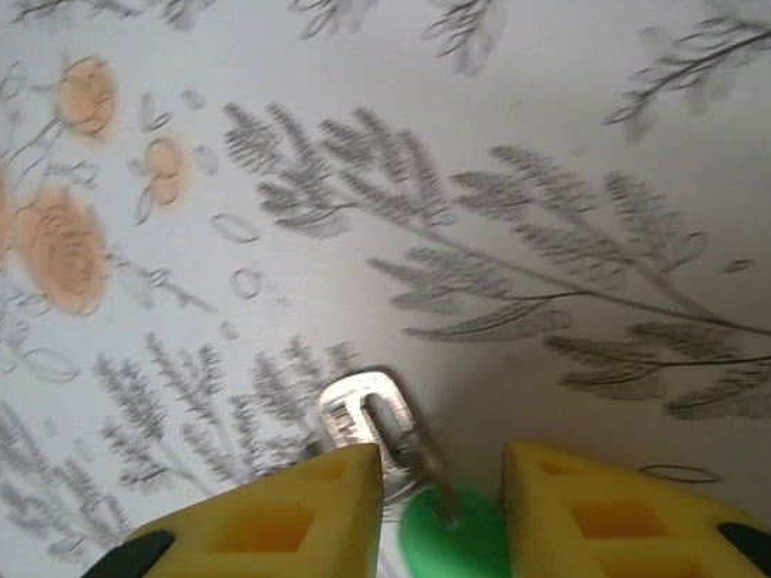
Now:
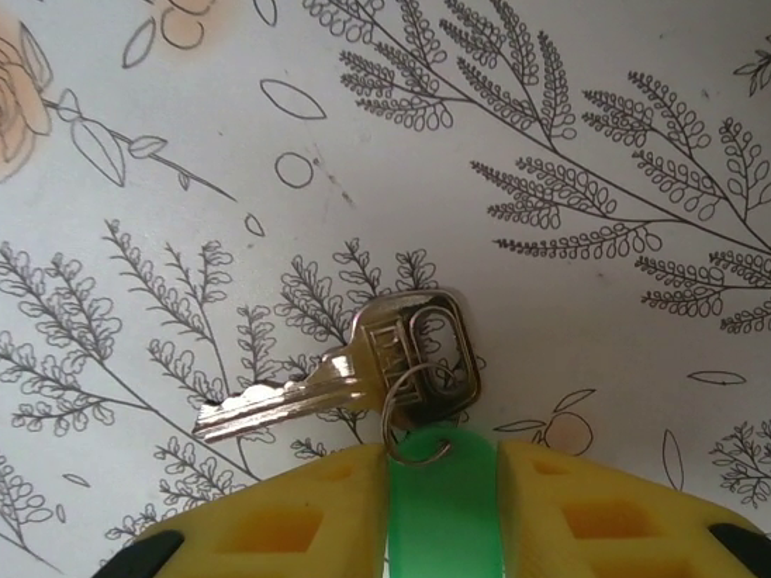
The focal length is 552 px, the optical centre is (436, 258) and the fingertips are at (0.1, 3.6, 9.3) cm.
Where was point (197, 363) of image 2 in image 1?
[214, 441]
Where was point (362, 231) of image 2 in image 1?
[299, 329]
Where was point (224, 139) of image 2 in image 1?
[201, 266]
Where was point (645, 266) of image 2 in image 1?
[557, 346]
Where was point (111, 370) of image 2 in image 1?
[166, 446]
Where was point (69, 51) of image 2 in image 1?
[112, 218]
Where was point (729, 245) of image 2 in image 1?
[652, 315]
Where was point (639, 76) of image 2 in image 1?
[502, 150]
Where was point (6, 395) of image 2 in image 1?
[114, 463]
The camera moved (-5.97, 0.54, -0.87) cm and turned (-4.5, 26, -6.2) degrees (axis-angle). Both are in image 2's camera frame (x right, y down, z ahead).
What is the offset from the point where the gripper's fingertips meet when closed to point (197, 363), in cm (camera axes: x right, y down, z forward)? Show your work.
In image 1: (214, 441)
Lens distortion: small
With the camera's turn undone = (214, 441) rotated by (4.5, -26, 6.2) degrees = (-189, 404)
Parallax in x = -189 - 197 = -386 px
Pixels from centre = -189 - 436 = -625 px
Depth = (focal length * move right - pixels from centre * move ahead) / parallax = (552 * (-5.97) - (-625) * (-0.87)) / (-386) = (-3295.44 - 543.75) / (-386) = -3839.19 / (-386) = 9.9 cm
Right of the camera = (x - centre x) * depth / focal length = (197 - 436) * 9.9 / 552 = -4.3 cm
Down from the camera = (y - centre y) * depth / focal length = (363 - 258) * 9.9 / 552 = 1.9 cm
From the fingertips = (right, down, depth) - fingertips = (-4.3, 1.9, 9.9) - (0.1, 3.6, 9.3) = (-4.4, -1.7, 0.6) cm
Would the fingertips close on that exact spot? maybe
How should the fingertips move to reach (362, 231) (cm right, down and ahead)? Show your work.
In image 1: (299, 329)
Lens distortion: small
With the camera's turn undone = (299, 329) rotated by (4.5, -26, 6.2) degrees = (-31, 262)
Parallax in x = -31 - 362 = -393 px
Pixels from centre = -31 - 436 = -467 px
Depth = (focal length * move right - pixels from centre * move ahead) / parallax = (552 * (-5.97) - (-467) * (-0.87)) / (-393) = (-3295.44 - 406.29) / (-393) = -3701.73 / (-393) = 9.4 cm
Right of the camera = (x - centre x) * depth / focal length = (362 - 436) * 9.4 / 552 = -1.3 cm
Down from the camera = (y - centre y) * depth / focal length = (231 - 258) * 9.4 / 552 = -0.5 cm
From the fingertips = (right, down, depth) - fingertips = (-1.3, -0.5, 9.4) - (0.1, 3.6, 9.3) = (-1.4, -4.1, 0.1) cm
Would the fingertips close on that exact spot? no
